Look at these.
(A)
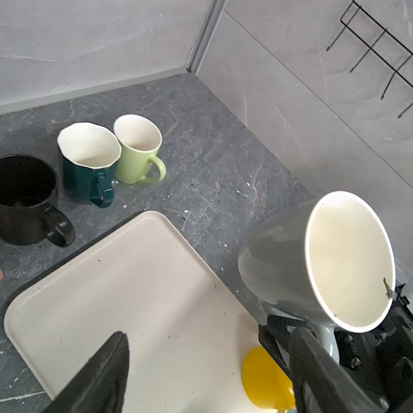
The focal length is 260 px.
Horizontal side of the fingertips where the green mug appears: left
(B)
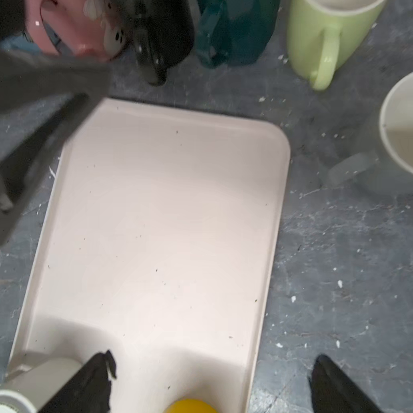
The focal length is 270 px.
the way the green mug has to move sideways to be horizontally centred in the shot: left.
